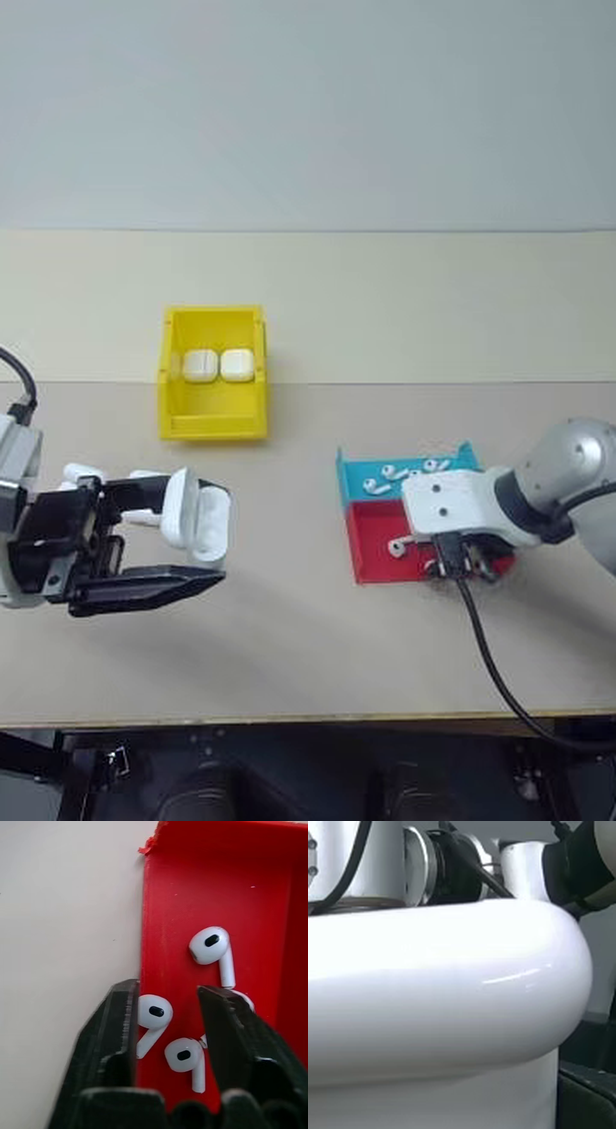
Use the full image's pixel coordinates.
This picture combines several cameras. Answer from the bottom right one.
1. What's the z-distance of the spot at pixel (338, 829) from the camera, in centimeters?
~34.1 centimeters
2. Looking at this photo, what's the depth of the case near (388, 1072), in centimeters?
~7.9 centimeters
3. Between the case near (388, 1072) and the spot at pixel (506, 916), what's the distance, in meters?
~0.025 meters
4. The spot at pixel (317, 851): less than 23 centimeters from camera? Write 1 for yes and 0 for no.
0
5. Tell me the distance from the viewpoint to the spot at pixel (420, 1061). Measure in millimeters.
~78 millimeters
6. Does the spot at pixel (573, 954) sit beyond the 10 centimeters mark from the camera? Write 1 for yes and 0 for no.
0
